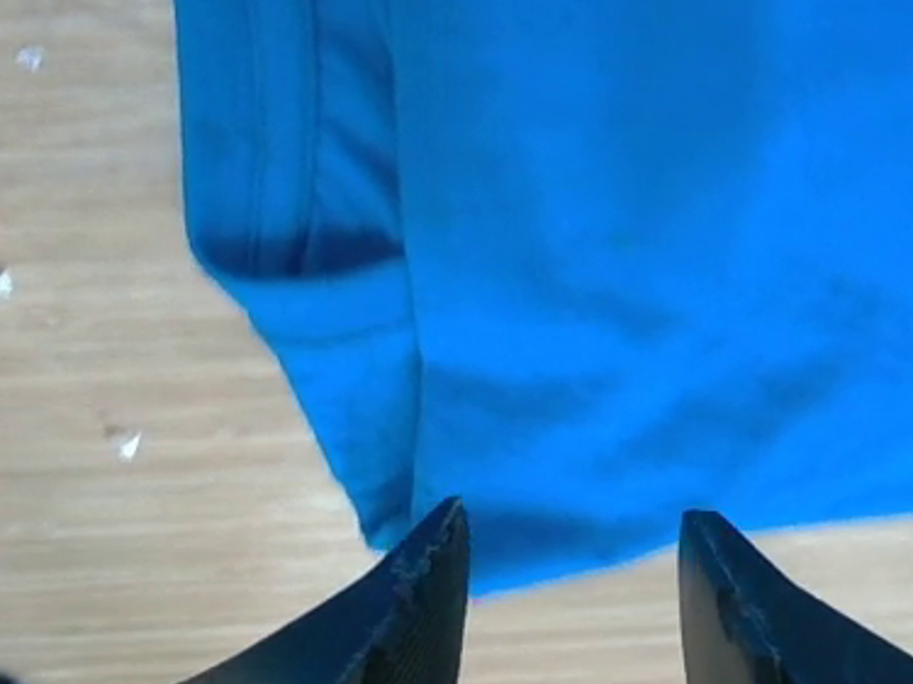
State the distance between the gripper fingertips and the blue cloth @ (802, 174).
8.0 cm

